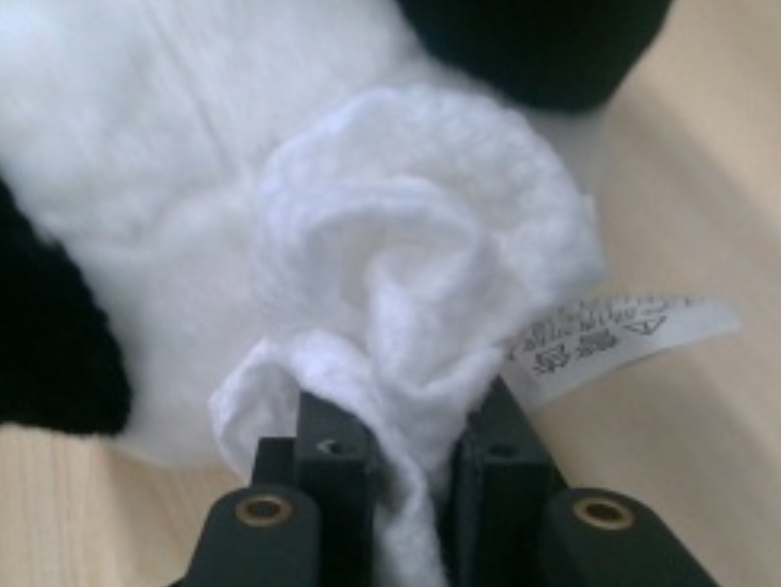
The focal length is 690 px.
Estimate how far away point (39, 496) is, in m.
0.168
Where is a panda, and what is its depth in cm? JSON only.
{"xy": [304, 113], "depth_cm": 8.6}
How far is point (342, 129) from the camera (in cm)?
8.5
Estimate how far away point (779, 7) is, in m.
0.178
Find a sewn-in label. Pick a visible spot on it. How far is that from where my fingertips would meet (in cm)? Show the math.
Where the fingertips would meet: at (376, 401), depth: about 11.2 cm
Sewn-in label: at (610, 330), depth: about 15.3 cm
Ahead = object depth - fingertip depth = 15.3 - 11.2 = 4.1 cm
Right of the fingertips: about 5.5 cm
Down from the fingertips: about -1.3 cm
Straight-line distance = sqrt(ahead^2 + right^2 + down^2) = sqrt(4.1^2 + 5.5^2 + (-1.3)^2) = 7.0 cm
